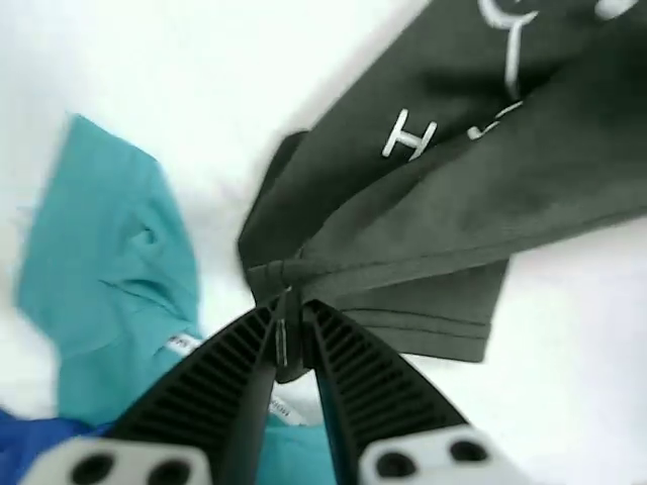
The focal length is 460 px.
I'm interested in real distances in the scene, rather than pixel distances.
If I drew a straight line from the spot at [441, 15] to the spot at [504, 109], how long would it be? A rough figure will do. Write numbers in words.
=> Forty-two millimetres.
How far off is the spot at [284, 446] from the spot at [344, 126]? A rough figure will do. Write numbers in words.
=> One hundred sixty-one millimetres.
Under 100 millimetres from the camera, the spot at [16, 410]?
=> No.
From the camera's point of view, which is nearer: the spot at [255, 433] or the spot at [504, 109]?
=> The spot at [255, 433].
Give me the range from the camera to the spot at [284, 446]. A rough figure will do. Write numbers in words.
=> Two hundred thirty-five millimetres.
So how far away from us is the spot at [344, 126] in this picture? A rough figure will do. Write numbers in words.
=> One hundred eighty-one millimetres.
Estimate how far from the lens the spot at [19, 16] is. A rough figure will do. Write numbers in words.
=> One hundred ninety-five millimetres.
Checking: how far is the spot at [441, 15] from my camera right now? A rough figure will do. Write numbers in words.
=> One hundred seventy-one millimetres.
